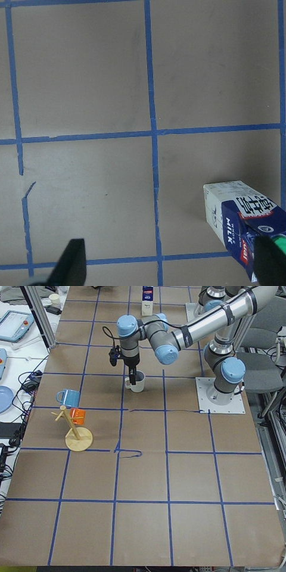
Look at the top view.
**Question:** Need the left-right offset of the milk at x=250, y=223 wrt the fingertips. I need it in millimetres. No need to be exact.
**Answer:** Right 118 mm

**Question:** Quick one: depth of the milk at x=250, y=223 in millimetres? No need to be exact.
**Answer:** 350 mm

